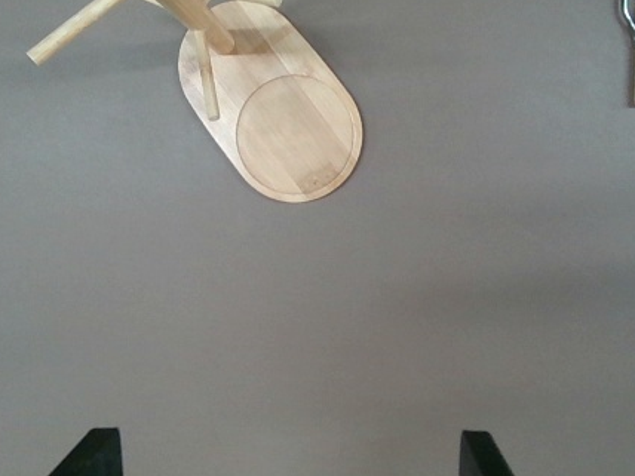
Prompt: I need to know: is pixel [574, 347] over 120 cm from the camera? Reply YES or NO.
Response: NO.

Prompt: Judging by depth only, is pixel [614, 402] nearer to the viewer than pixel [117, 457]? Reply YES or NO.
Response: NO.

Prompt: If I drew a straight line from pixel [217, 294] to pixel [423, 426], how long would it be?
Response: They're about 27.1 cm apart.

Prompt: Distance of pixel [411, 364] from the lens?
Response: Its depth is about 62.7 cm.

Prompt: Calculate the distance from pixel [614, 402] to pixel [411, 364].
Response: 23.0 cm or so.

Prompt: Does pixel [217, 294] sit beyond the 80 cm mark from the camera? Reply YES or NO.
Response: NO.

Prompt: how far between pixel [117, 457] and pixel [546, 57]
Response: Just about 56.7 cm.

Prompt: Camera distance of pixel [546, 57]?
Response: It's 57.8 cm away.

